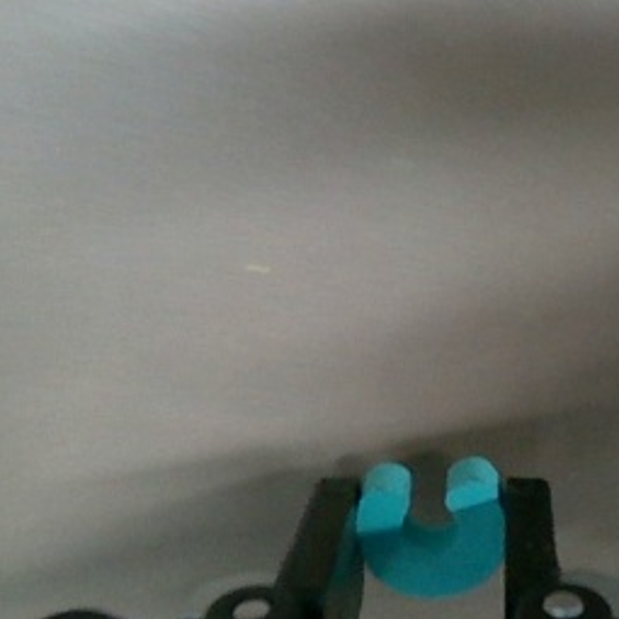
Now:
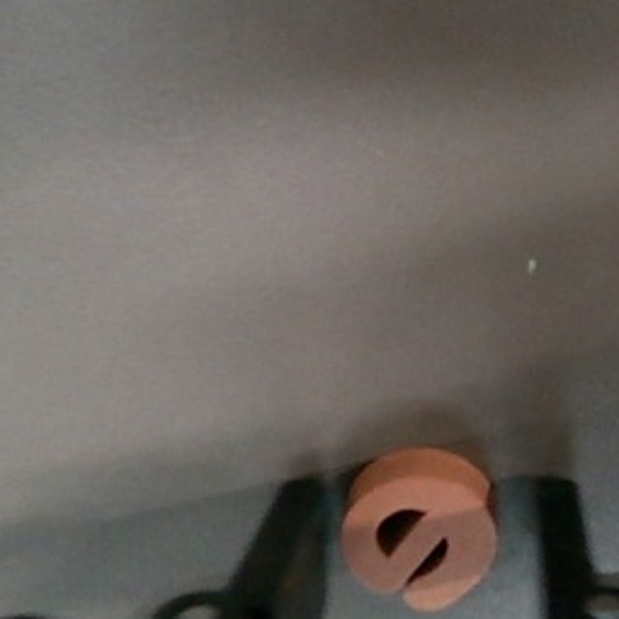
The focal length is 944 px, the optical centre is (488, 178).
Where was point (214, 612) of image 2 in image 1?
on the gripper
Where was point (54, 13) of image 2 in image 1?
[3, 510]
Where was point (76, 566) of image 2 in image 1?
out of view
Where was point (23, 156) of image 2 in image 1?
out of view
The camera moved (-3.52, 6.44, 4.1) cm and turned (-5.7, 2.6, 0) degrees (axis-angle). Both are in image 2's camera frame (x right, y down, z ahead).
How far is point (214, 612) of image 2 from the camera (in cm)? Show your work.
Same point in image 1: it moves with the camera, so can't triangulate
Estimated depth ≈ 11.6 cm
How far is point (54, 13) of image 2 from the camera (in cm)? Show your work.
Same point in image 1: (3, 510)
Lens distortion: small
Corrected for the turn = (3, 510) rotated by (5.7, -2.6, 0) degrees = (-37, 414)
Parallax in y = 414 − 13 = 401 px
Pixels from centre = 414 − 178 = 236 px
Depth = (focal length × move down − pixels from centre × move ahead) ÷ parallax = (944 × 6.44 − 236 × 4.1) ÷ 401 = (6079.36 − 967.6) ÷ 401 = 5111.76 ÷ 401 = 12.7 cm
